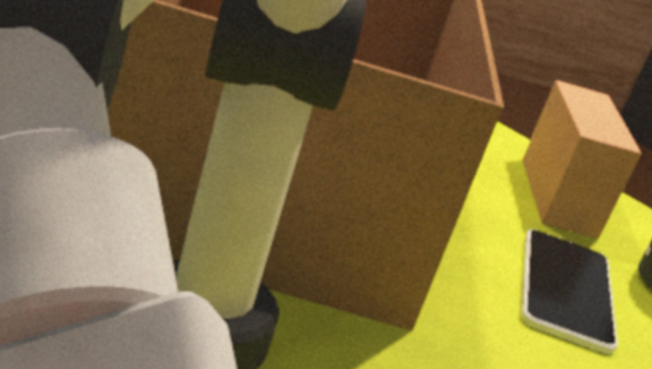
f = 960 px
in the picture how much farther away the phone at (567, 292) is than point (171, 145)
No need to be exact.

approximately 14 centimetres

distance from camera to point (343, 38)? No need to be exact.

approximately 46 centimetres

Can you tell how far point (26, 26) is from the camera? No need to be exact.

approximately 33 centimetres

